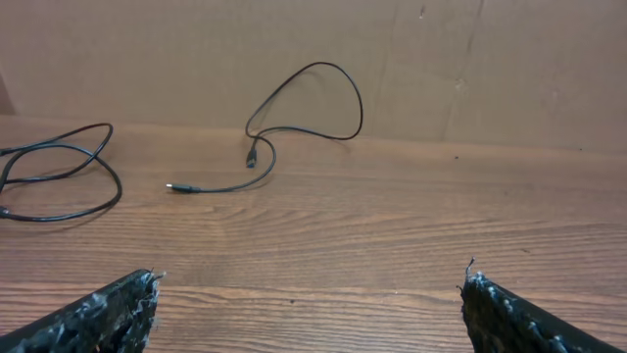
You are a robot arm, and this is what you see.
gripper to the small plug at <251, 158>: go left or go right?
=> Left for the small plug at <251, 158>.
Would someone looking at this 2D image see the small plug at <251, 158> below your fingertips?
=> No.
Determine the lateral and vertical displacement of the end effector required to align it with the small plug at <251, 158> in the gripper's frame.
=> Go 100 mm left and 123 mm down.
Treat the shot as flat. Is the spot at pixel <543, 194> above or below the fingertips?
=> In the shot, the spot at pixel <543, 194> is above the fingertips.
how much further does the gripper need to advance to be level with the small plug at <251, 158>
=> Something like 394 mm.
